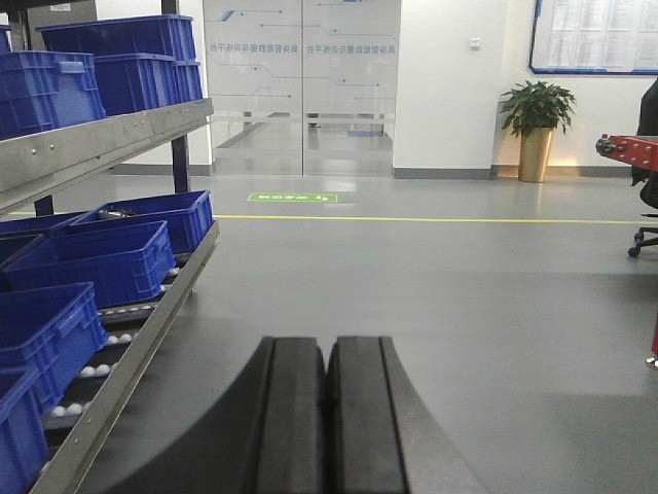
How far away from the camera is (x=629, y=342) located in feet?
6.414

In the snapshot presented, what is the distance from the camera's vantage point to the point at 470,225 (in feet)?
11.168

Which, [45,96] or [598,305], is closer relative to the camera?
[45,96]

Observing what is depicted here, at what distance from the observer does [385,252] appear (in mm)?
2903

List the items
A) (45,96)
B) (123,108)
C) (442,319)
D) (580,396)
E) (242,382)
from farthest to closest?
(442,319) > (580,396) > (123,108) > (45,96) > (242,382)

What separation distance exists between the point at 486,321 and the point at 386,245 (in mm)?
999

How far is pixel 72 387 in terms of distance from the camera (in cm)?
110.9

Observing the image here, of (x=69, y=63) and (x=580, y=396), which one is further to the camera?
(x=580, y=396)

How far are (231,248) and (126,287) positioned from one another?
1.460 metres

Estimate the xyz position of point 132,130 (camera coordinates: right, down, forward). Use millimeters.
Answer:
(-453, -230, 1215)

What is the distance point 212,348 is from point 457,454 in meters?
1.899

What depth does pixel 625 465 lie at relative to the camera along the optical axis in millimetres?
1342

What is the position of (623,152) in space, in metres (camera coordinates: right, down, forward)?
(1.207, -0.292, 2.032)

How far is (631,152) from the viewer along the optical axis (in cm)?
198.2

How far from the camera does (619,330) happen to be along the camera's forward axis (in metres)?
2.046

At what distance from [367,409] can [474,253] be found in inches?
115.49

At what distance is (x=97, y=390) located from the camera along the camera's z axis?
1097 mm

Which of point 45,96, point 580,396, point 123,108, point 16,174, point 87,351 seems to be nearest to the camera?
point 16,174

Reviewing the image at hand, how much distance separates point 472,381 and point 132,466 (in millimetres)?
1077

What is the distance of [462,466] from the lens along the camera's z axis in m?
0.076

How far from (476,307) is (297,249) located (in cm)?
111.1

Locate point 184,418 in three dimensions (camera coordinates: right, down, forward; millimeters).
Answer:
(-406, 573, 1510)

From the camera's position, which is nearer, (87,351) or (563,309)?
(87,351)
